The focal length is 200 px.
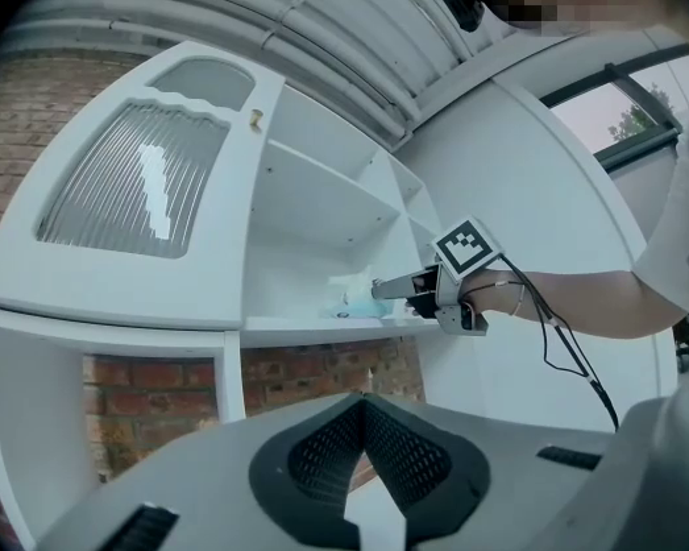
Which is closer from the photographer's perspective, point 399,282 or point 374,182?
point 399,282

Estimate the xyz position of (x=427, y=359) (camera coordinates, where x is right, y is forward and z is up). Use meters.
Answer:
(0.323, 0.695, -0.328)

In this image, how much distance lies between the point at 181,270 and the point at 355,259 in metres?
0.534

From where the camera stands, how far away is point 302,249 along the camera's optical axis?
579 millimetres

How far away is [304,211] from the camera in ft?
1.644

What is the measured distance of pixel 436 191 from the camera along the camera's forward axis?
1140 mm

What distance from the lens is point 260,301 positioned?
0.450m

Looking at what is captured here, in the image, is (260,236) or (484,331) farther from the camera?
(260,236)

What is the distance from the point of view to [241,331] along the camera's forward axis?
195 mm

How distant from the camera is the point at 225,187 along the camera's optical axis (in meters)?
0.218

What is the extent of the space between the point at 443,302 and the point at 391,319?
11.8cm

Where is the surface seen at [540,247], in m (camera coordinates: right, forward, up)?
(0.897, 0.668, 0.154)

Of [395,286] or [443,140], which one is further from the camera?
[443,140]

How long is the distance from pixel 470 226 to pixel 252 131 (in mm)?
357

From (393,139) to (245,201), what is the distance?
4.479 ft

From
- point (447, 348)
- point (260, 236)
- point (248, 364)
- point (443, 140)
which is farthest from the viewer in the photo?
point (443, 140)

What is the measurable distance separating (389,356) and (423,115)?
161.3 centimetres

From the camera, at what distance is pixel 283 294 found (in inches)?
19.44

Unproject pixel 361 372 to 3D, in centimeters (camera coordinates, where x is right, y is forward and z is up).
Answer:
(5.4, 62.8, -33.0)

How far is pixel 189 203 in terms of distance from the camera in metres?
0.190

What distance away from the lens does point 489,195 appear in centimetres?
88.7

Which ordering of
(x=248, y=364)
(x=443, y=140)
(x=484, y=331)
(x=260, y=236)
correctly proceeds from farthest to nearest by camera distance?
(x=443, y=140) > (x=260, y=236) > (x=248, y=364) > (x=484, y=331)

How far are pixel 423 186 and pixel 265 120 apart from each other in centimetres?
73.5
